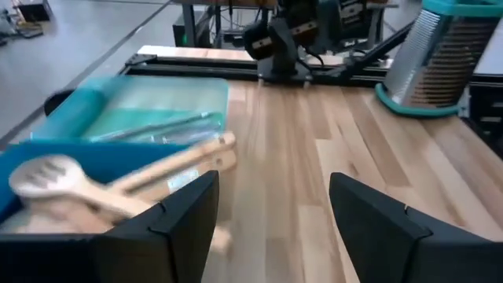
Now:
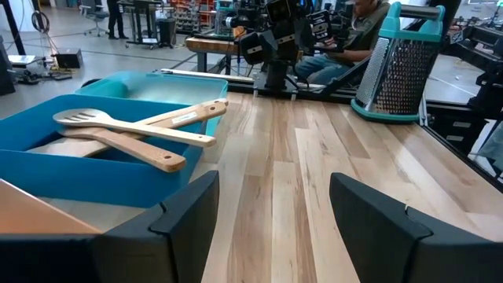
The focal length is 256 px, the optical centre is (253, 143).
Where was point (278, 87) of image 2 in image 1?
[287, 73]
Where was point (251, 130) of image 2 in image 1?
[264, 147]
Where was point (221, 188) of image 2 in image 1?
[239, 259]
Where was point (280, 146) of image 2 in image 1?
[301, 175]
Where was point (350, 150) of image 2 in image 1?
[385, 172]
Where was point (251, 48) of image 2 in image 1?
[258, 41]
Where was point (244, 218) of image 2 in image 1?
out of view
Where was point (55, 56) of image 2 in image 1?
[18, 8]
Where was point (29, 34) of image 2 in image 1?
out of view
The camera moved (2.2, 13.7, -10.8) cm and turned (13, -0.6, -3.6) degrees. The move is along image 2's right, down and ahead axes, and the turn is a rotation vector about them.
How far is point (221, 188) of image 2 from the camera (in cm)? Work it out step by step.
In image 1: (239, 259)
Lens distortion: small
Corrected for the turn = (239, 259) rotated by (-13, 0.6, 3.6) degrees = (230, 337)
Parallax in y = 337 − 188 = 149 px
Pixels from centre = 337 − 143 = 194 px
Depth = (focal length × move down − pixels from centre × move ahead) ÷ parallax = (256 × 13.7 − 194 × (-10.8)) ÷ 149 = (3507.2 − (-2095.2)) ÷ 149 = 5602.4 ÷ 149 = 37.6 cm
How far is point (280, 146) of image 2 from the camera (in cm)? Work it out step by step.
In image 1: (301, 175)
Lens distortion: small
Corrected for the turn = (301, 175) rotated by (-13, 0.6, 3.6) degrees = (303, 240)
Parallax in y = 240 − 146 = 94 px
Pixels from centre = 240 − 143 = 97 px
Depth = (focal length × move down − pixels from centre × move ahead) ÷ parallax = (256 × 13.7 − 97 × (-10.8)) ÷ 94 = (3507.2 − (-1047.6)) ÷ 94 = 4554.8 ÷ 94 = 48.5 cm
